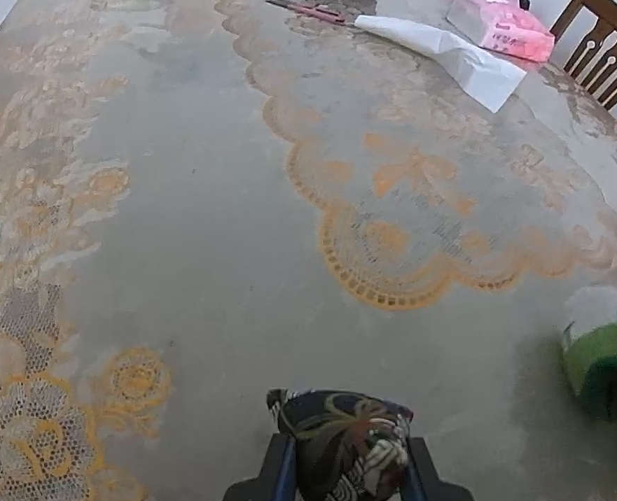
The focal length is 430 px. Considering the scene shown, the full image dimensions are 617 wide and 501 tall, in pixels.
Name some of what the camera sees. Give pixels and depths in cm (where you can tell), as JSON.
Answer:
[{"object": "lace-covered worktop", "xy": [192, 223]}, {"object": "dark patterned beanbag", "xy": [349, 461], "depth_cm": 9.7}]

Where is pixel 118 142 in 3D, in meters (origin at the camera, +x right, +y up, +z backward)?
(-0.117, 0.071, -0.243)

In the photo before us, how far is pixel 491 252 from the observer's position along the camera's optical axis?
9.49 inches

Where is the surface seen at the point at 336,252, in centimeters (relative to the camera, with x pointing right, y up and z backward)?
(1.4, -0.1, -21.5)

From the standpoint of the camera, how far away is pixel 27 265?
178 mm

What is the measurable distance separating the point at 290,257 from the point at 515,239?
5.90 inches

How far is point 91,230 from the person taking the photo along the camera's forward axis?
0.198 m

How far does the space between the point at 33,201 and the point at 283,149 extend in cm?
15.2

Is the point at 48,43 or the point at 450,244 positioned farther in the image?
the point at 48,43

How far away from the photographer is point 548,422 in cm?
17.4

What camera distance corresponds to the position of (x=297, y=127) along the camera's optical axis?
11.05 inches

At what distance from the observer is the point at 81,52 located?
1.053 ft

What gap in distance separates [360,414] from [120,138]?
0.731 feet

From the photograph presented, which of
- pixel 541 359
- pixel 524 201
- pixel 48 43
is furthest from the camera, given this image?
pixel 48 43

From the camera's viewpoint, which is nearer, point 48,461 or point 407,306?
point 48,461

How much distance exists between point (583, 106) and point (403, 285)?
1.641 ft

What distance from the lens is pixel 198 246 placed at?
0.662 ft

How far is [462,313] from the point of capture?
0.676 feet
